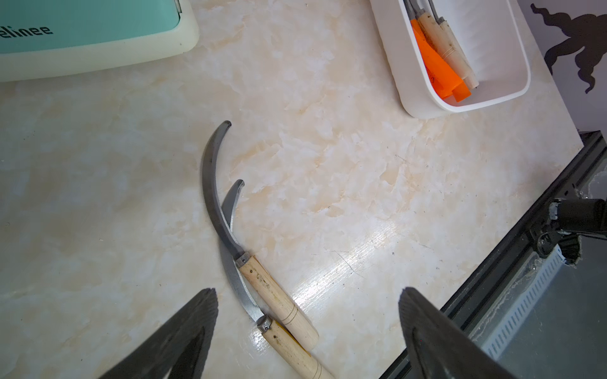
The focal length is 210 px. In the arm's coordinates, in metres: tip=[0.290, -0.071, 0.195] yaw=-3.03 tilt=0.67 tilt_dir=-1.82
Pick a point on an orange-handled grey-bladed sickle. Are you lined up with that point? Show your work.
Orange-handled grey-bladed sickle: pixel (291, 317)
Spot straight below the gripper: (266, 246)
Error right in the image ~ 0.030 m
Error up in the image ~ -0.076 m
Image right, in the arm's axes = (cos(yaw), sin(yaw)) = (cos(-3.03), sin(-3.03)) = (-0.994, -0.111)
Image up, in the arm's axes = (-sin(yaw), cos(yaw)) = (0.111, -0.994)
Move = error right * image right + error up * image up = 0.030 * (-0.994, -0.111) + (-0.076) * (0.111, -0.994) = (-0.038, 0.072) m
Goal = tip + move = (0.290, -0.071) + (-0.038, 0.072) = (0.252, 0.001) m
Distance to move = sqrt((-0.038)**2 + 0.072**2) = 0.081 m
Lined up (within 0.02 m)? 0.081 >= 0.02, so no
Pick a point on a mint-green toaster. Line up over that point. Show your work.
Mint-green toaster: pixel (60, 37)
Spot straight below the gripper: (266, 246)
Error right in the image ~ -0.196 m
Error up in the image ~ 0.185 m
Image right, in the arm's axes = (cos(yaw), sin(yaw)) = (cos(-3.03), sin(-3.03)) = (-0.994, -0.111)
Image up, in the arm's axes = (-sin(yaw), cos(yaw)) = (0.111, -0.994)
Move = error right * image right + error up * image up = -0.196 * (-0.994, -0.111) + 0.185 * (0.111, -0.994) = (0.215, -0.162) m
Goal = tip + move = (0.290, -0.071) + (0.215, -0.162) = (0.505, -0.233) m
Distance to move = sqrt(0.215**2 + (-0.162)**2) = 0.269 m
Lined up before the move (within 0.02 m)? 0.269 >= 0.02, so no
